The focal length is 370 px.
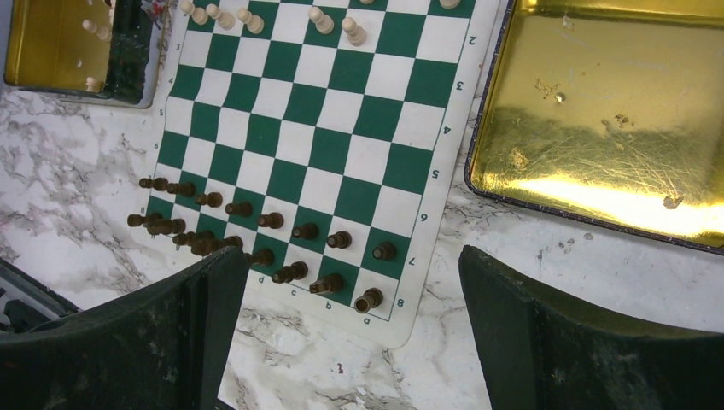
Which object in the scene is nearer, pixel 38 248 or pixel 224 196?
pixel 224 196

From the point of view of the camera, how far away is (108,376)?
0.231ft

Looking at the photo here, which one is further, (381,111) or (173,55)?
(173,55)

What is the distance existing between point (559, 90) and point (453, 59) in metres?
0.08

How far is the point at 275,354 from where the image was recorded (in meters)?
0.35

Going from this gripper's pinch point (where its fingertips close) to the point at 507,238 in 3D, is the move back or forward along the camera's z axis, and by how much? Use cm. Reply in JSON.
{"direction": "forward", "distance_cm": 13.7}

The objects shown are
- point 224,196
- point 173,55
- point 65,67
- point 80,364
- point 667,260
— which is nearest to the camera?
point 80,364

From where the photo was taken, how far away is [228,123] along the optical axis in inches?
14.82

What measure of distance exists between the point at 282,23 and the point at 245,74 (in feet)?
0.20

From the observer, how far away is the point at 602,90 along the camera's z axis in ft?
0.86

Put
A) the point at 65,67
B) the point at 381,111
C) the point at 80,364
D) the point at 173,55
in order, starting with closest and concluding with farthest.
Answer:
1. the point at 80,364
2. the point at 381,111
3. the point at 173,55
4. the point at 65,67

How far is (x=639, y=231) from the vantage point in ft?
0.80

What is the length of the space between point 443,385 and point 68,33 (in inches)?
23.08

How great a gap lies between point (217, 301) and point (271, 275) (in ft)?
0.80

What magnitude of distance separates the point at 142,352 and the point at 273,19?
1.166 feet

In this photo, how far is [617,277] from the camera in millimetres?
261

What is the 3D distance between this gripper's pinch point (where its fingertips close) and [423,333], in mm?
188

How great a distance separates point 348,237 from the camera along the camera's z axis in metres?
0.33

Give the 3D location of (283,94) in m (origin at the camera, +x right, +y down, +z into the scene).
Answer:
(-0.077, -0.108, 0.354)

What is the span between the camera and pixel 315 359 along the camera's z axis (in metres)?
0.34

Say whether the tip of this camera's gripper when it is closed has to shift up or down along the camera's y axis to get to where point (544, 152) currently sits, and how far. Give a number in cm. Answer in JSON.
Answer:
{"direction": "up", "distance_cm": 6.0}

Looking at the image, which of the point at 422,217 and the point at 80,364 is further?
the point at 422,217

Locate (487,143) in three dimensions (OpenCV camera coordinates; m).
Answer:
(0.096, -0.050, 0.288)

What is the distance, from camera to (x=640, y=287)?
0.842 ft

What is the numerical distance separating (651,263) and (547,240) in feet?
0.22

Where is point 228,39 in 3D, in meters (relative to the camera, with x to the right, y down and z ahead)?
(-0.139, -0.172, 0.379)

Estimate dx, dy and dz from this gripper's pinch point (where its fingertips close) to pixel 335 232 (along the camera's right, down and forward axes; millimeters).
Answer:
(-20, 4, 185)
